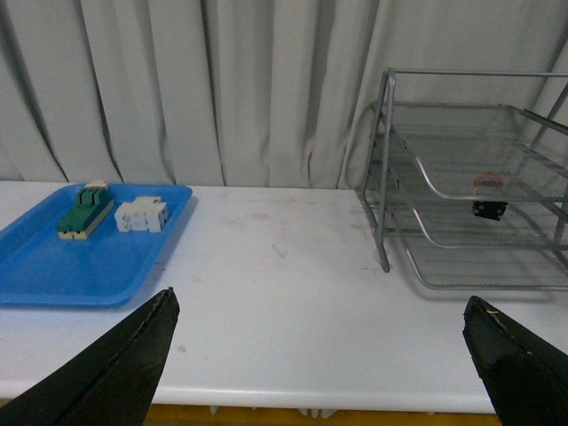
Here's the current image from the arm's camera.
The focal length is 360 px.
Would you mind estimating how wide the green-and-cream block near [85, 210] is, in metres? I'd put it at 0.057 m.
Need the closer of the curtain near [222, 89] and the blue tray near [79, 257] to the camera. The blue tray.
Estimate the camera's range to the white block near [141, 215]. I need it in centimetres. It's about 59.1 cm away.
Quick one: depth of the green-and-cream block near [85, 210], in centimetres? The depth is 60.4 cm.
